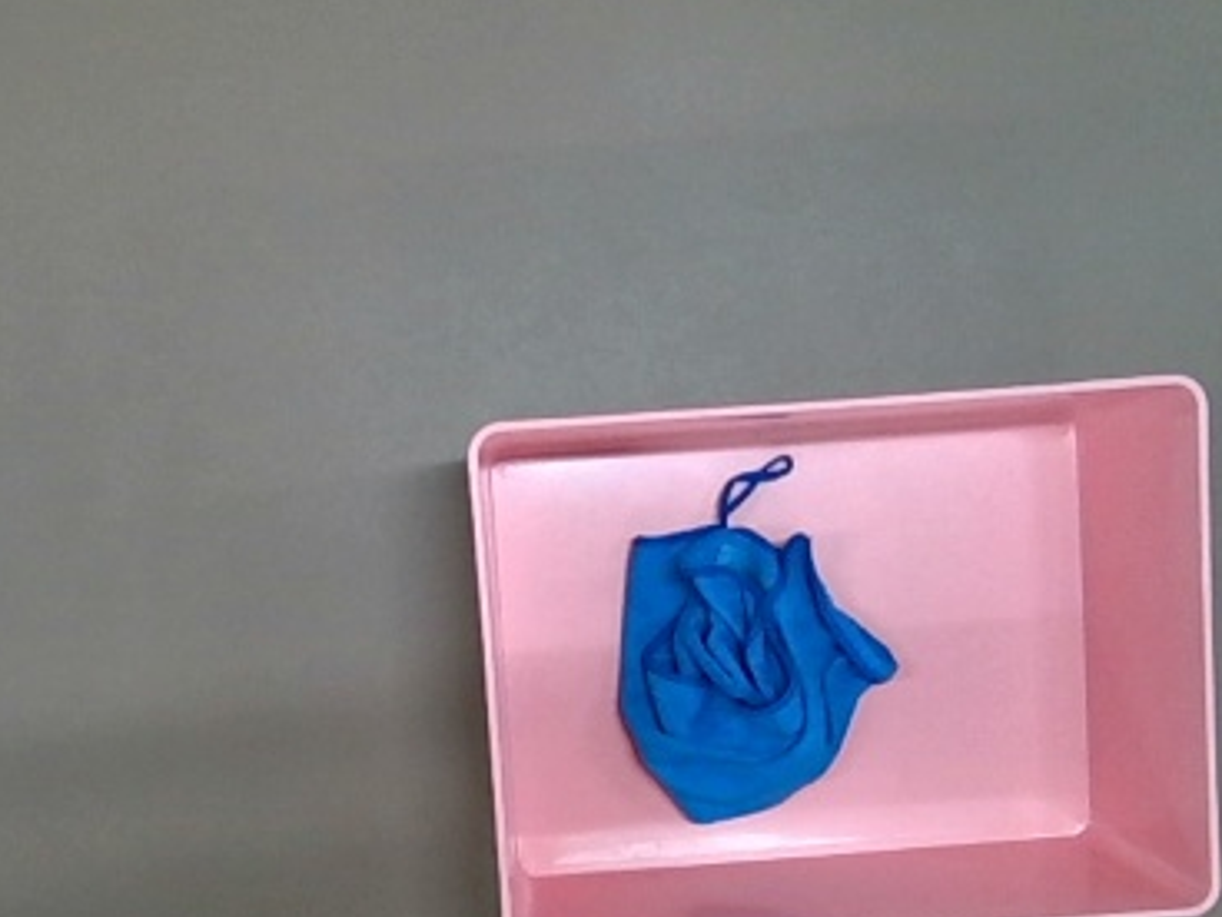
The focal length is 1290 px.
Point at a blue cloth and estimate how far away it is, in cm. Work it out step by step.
Position in the image: (738, 669)
Opposite edges: (675, 534), (808, 787)
Apparent span = √((808 - 675)² + (787 - 534)²) = 286 px
Real span ≈ 14.1 cm
Distance from the camera = focal length · real span / apparent span = 1290 · 14.1 / 286 = 63.6 cm
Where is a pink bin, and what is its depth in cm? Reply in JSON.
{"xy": [1143, 629], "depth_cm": 60.7}
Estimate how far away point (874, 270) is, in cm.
64.4
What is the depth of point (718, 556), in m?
0.63
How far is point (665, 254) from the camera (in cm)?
64.3
